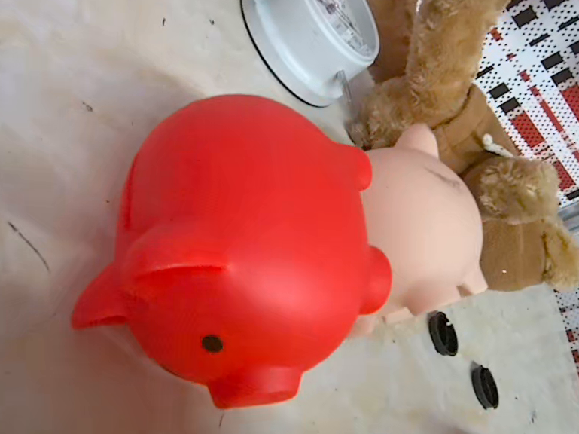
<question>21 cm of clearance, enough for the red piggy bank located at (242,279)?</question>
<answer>Yes.</answer>
